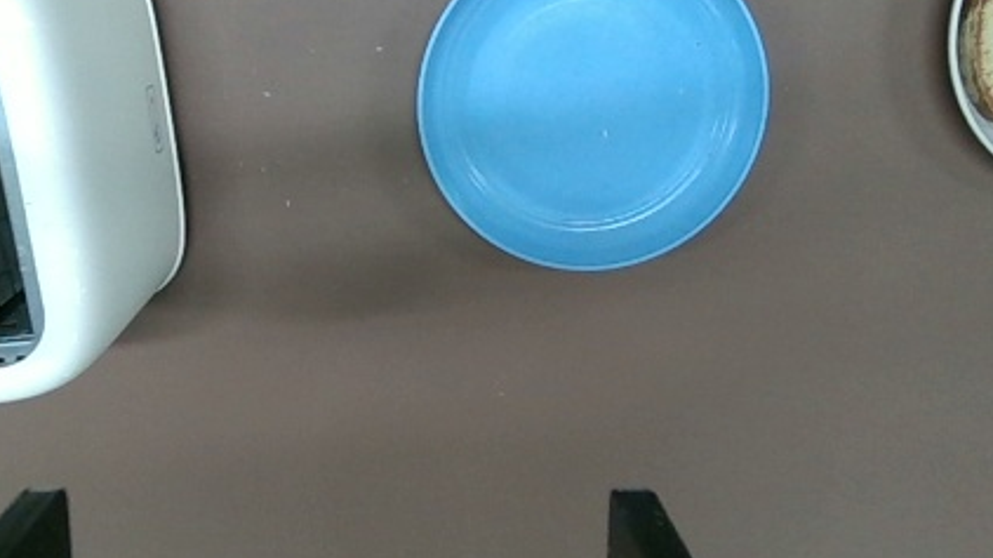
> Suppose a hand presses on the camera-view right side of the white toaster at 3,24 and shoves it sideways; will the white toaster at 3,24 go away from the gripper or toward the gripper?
Away from the gripper.
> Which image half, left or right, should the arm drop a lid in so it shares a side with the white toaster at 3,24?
Left.
